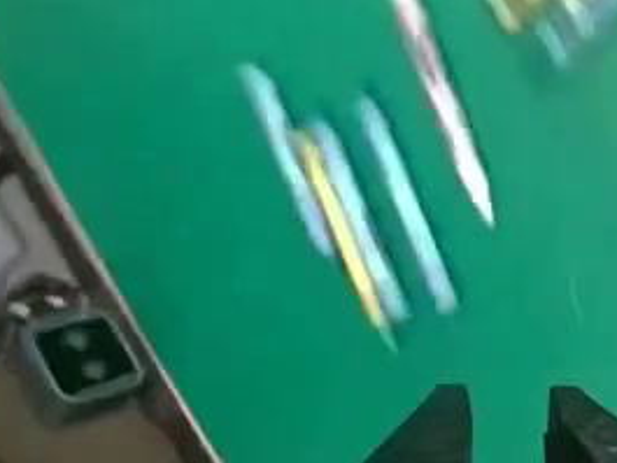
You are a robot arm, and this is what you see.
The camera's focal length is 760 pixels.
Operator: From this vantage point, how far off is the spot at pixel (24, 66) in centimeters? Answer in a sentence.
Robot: The camera is separated from the spot at pixel (24, 66) by 44.1 centimetres.
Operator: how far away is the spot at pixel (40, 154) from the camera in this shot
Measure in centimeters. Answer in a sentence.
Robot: From where the picture was taken, the spot at pixel (40, 154) is about 44.0 centimetres away.
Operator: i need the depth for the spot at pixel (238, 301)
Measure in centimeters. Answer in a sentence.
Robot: The spot at pixel (238, 301) lies at roughly 35.1 centimetres from the camera.
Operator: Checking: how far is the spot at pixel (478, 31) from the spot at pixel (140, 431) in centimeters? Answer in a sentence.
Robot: The segment joining the spot at pixel (478, 31) and the spot at pixel (140, 431) has a length of 26.4 centimetres.
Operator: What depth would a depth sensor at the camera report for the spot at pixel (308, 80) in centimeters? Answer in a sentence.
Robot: Seen from the camera, the spot at pixel (308, 80) lies at a depth of 31.2 centimetres.
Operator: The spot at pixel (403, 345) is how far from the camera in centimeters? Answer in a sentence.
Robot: Seen from the camera, the spot at pixel (403, 345) lies at a depth of 29.2 centimetres.
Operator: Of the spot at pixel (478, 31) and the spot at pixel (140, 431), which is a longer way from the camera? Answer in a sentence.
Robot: Depth comparison of the spot at pixel (478, 31) and the spot at pixel (140, 431): the farther is the spot at pixel (140, 431).
